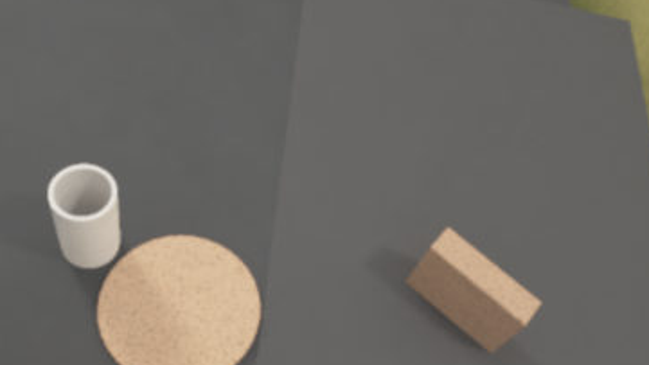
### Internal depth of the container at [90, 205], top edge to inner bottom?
52 millimetres.

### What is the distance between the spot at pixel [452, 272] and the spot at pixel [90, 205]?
200 millimetres.

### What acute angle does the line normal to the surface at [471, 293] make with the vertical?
89°.

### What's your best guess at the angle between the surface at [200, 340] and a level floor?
0°.

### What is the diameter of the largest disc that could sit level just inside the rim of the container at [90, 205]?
28 millimetres.

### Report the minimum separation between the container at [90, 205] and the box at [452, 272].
166 millimetres.

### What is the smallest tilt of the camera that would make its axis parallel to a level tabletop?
57°.

